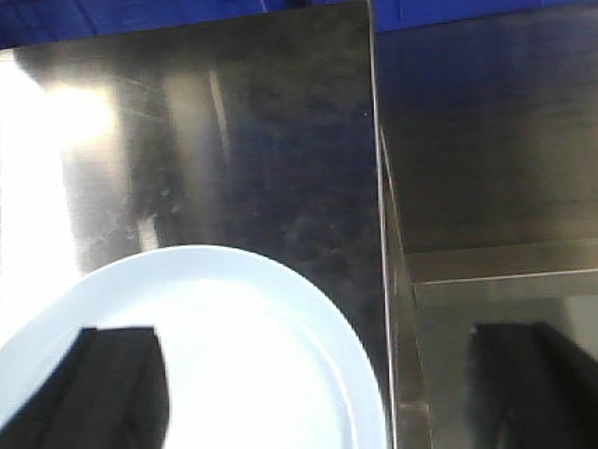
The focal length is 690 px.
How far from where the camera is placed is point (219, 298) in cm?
32.6

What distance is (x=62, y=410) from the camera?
9.3 cm

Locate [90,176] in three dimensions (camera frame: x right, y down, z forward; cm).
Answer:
(-11.7, -2.7, 39.3)

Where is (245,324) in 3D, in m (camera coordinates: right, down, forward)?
(-0.024, 0.045, 0.317)

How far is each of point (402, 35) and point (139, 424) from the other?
0.986 metres

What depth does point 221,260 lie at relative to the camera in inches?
12.70

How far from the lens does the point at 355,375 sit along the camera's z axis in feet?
0.928

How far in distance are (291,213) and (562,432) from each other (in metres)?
0.267

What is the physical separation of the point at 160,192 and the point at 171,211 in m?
0.016

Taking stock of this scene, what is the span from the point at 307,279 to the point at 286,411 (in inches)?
2.47

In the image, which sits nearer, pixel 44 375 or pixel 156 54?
pixel 44 375

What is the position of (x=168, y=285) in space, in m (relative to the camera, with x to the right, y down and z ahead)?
(-0.061, 0.029, 0.332)

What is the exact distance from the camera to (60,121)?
0.422 metres

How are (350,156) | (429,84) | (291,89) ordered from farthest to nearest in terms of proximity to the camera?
(429,84) > (291,89) > (350,156)

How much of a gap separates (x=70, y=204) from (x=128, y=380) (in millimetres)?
304

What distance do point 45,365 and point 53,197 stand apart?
10.6 centimetres

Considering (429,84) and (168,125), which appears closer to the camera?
(168,125)

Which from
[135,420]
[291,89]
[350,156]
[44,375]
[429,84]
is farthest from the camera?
[429,84]

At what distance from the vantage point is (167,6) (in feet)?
2.888

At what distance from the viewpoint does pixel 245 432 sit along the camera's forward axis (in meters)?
0.293

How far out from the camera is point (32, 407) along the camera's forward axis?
0.310 ft

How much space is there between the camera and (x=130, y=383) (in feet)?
0.323
